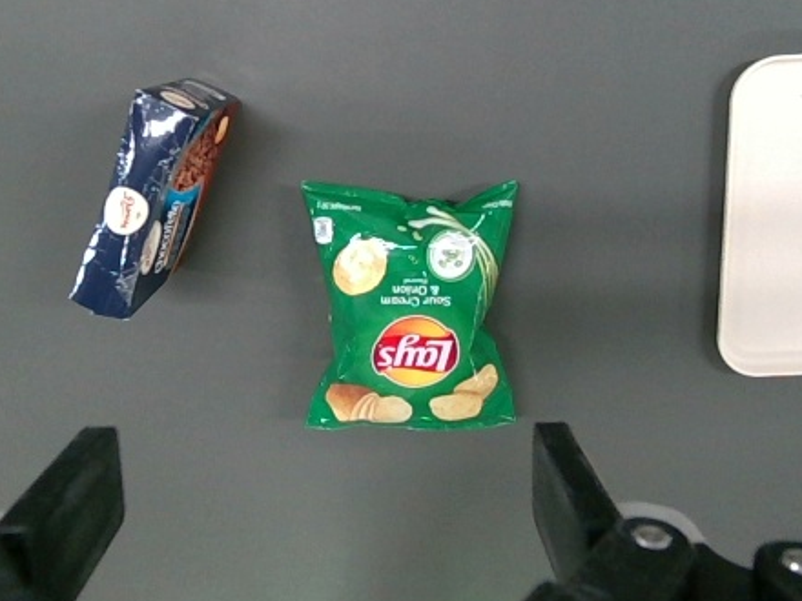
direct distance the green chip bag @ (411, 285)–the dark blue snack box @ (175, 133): 19.6 cm
